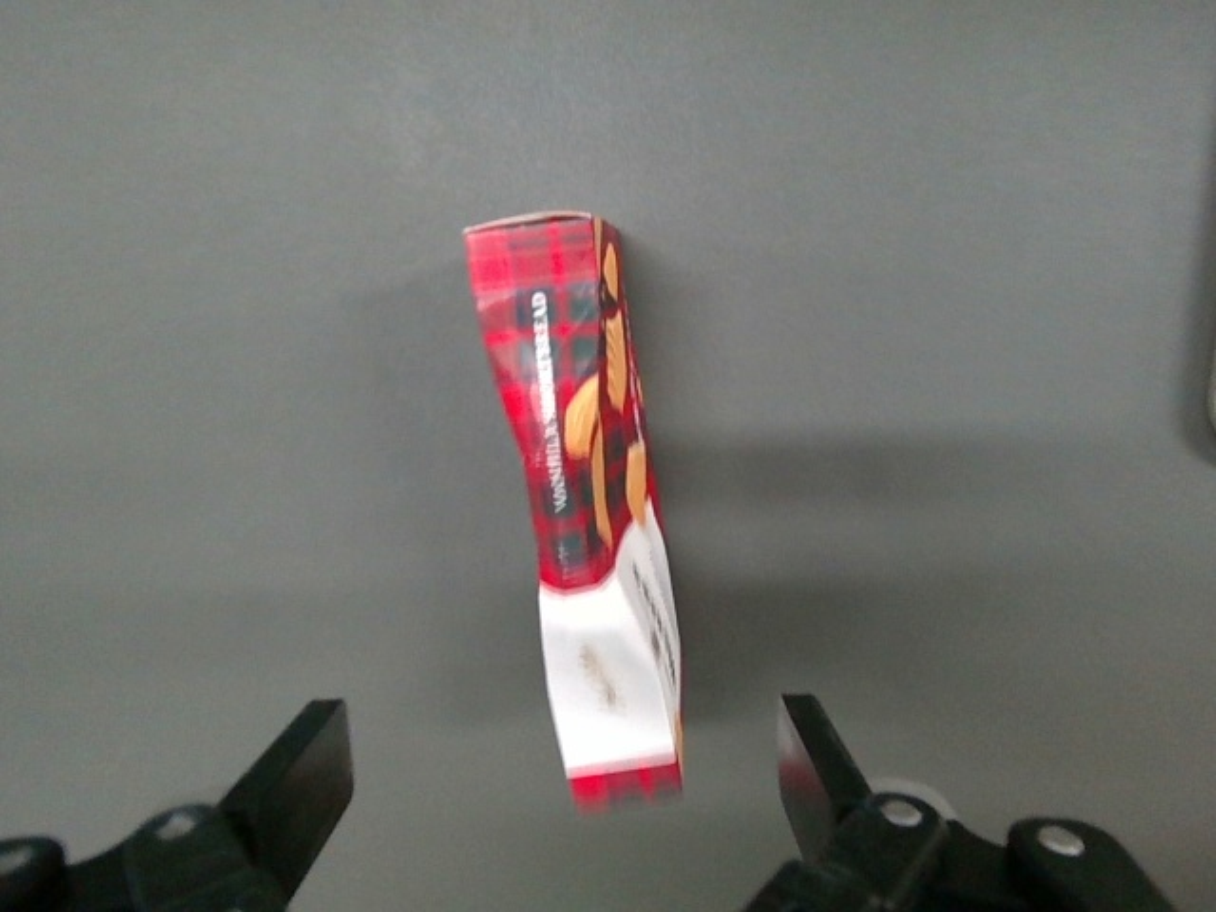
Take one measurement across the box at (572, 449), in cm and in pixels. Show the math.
Physical size ~ 20.4 cm
Edge pixels: (537, 215), (625, 794)
Size in pixels = sqrt((625 - 537)**2 + (794 - 215)**2) = 586 px
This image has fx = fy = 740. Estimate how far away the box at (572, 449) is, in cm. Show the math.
Distance from the camera = focal length * physical size / size in pixels = 740 * 20.4 / 586 = 25.8 cm
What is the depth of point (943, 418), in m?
0.34
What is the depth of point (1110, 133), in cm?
30.5
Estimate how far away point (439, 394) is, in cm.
34.0
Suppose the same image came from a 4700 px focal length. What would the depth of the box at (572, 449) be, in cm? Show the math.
Distance from the camera = focal length * physical size / size in pixels = 4700 * 20.4 / 586 = 163.6 cm
